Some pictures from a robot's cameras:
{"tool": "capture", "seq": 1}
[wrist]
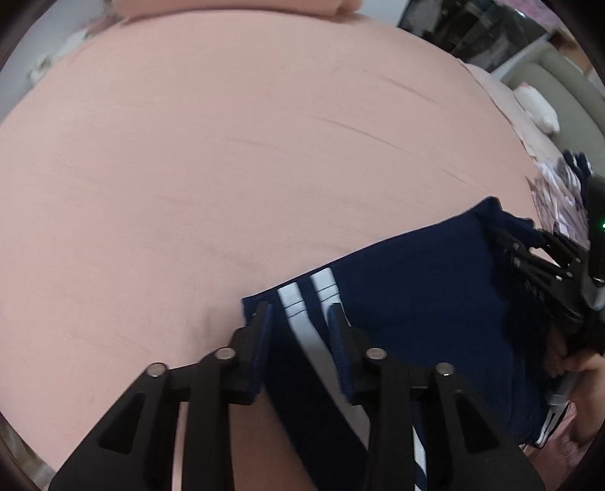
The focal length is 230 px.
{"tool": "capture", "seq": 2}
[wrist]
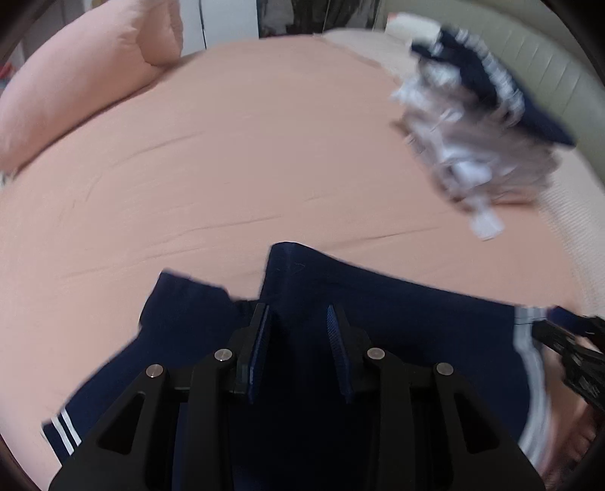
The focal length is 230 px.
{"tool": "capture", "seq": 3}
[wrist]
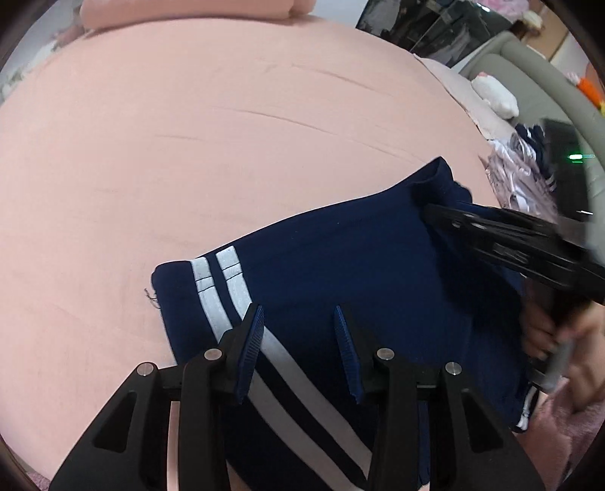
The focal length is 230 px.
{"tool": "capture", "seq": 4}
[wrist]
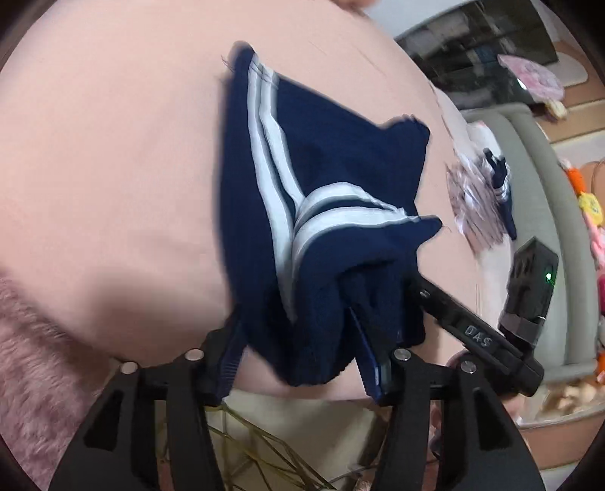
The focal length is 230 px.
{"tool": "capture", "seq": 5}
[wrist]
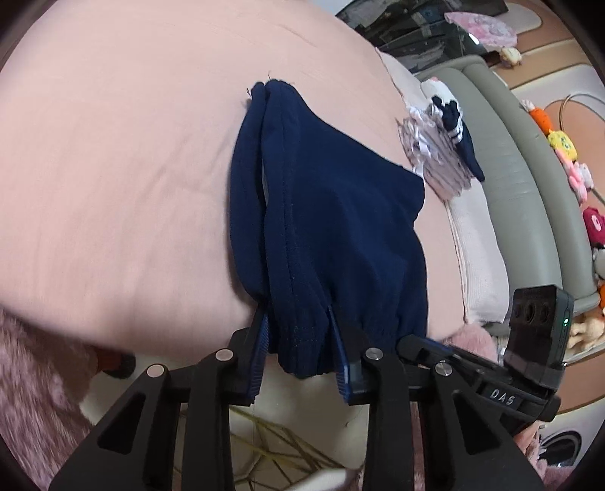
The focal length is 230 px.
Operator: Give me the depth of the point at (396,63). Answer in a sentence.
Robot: The z-distance from the camera to the point at (396,63) is 89.5 cm.
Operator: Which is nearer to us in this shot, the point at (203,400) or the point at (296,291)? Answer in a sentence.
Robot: The nearer to the camera, of the point at (203,400) and the point at (296,291), is the point at (203,400).
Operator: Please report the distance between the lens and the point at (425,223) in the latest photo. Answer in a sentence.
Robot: The image puts the point at (425,223) in the latest photo at a depth of 38.9 cm.
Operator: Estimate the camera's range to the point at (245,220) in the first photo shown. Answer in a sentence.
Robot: The distance between the lens and the point at (245,220) in the first photo shown is 14.3 cm.
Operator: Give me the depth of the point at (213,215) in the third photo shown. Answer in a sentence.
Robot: By my estimate, the point at (213,215) in the third photo shown is 13.1 cm from the camera.
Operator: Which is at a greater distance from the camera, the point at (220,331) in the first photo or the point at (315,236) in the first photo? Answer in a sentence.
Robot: Out of the point at (220,331) in the first photo and the point at (315,236) in the first photo, the one further from the camera is the point at (315,236) in the first photo.
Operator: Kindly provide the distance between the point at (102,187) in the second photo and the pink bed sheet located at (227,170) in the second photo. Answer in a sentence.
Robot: Taking depth into account, the point at (102,187) in the second photo and the pink bed sheet located at (227,170) in the second photo are 19.2 cm apart.
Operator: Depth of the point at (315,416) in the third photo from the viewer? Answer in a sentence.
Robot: The point at (315,416) in the third photo is at a depth of 10.6 cm.
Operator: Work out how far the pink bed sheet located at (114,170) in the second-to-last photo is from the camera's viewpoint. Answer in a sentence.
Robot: The pink bed sheet located at (114,170) in the second-to-last photo has a depth from the camera of 9.4 cm.
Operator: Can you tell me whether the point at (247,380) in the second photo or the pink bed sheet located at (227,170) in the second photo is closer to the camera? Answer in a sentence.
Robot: Of the point at (247,380) in the second photo and the pink bed sheet located at (227,170) in the second photo, the lower depth value goes to the point at (247,380) in the second photo.
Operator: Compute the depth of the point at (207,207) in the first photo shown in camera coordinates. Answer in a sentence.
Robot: The point at (207,207) in the first photo shown sits 14.1 cm from the camera.
